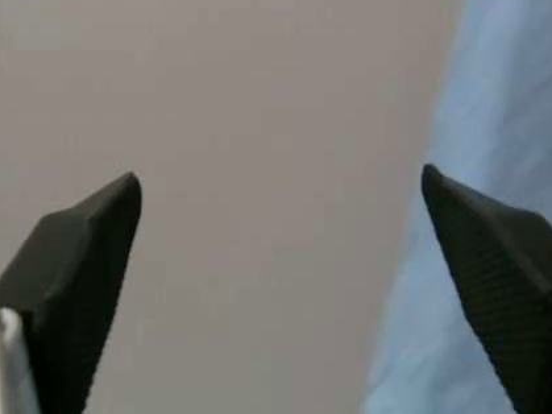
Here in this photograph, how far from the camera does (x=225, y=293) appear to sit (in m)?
0.525

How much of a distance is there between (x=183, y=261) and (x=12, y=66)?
30.6cm

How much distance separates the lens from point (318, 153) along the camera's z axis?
510 millimetres

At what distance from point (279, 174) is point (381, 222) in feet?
0.408

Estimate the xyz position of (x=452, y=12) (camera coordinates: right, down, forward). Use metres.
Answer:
(0.202, -0.167, 0.501)

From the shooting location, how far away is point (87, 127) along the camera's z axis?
0.539 m

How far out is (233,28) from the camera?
1.702 ft

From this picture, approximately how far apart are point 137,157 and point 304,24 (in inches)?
9.50

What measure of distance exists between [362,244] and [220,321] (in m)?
0.186

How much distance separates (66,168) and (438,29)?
18.74 inches

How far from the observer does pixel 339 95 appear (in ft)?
1.663

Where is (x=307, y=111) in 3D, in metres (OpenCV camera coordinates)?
(0.037, -0.085, 0.511)

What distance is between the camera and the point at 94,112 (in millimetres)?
538

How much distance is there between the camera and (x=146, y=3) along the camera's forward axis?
0.528 m

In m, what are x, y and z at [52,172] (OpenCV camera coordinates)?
(-0.297, -0.035, 0.546)

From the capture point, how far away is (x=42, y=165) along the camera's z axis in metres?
0.546

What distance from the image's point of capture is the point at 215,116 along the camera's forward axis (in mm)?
523

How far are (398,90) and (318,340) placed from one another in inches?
9.40
